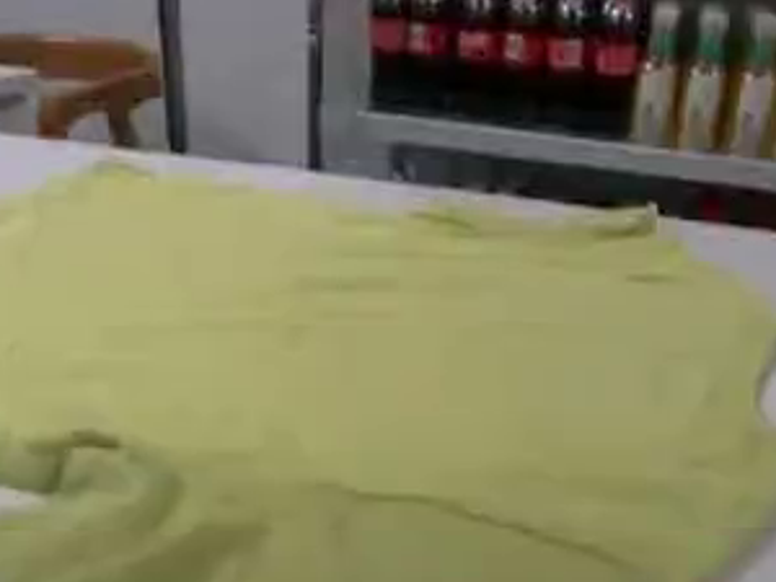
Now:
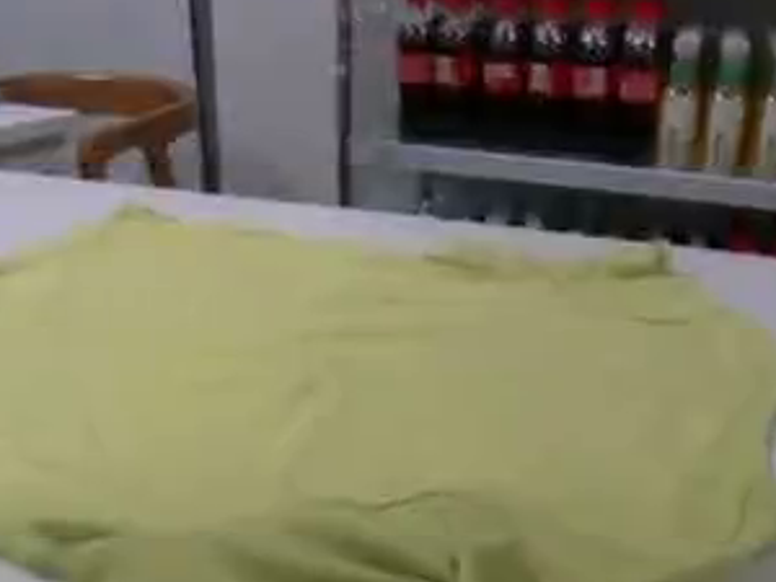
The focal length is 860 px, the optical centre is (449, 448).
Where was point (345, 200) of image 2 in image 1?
[317, 167]
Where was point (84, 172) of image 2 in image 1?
[43, 131]
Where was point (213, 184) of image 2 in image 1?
[180, 147]
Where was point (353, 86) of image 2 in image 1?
[323, 54]
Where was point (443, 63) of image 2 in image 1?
[417, 31]
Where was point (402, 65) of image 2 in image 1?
[374, 33]
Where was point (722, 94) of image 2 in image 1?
[700, 69]
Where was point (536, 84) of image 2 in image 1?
[512, 54]
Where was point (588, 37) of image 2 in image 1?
[565, 7]
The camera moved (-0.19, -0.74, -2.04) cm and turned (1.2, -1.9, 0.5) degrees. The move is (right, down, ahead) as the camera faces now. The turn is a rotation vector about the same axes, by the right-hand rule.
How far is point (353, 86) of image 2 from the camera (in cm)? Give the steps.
In image 1: (323, 54)
Lens distortion: small
Corrected for the turn = (323, 54) rotated by (-1.2, 1.9, -0.5) degrees = (350, 78)
Parallax in y = 78 - 86 = -8 px, too small to triangulate
Depth ≈ 133.4 cm
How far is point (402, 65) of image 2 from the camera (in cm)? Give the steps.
In image 1: (374, 33)
Lens distortion: small
Corrected for the turn = (374, 33) rotated by (-1.2, 1.9, -0.5) degrees = (400, 56)
Parallax in y = 56 - 65 = -9 px, too small to triangulate
Depth ≈ 139.8 cm
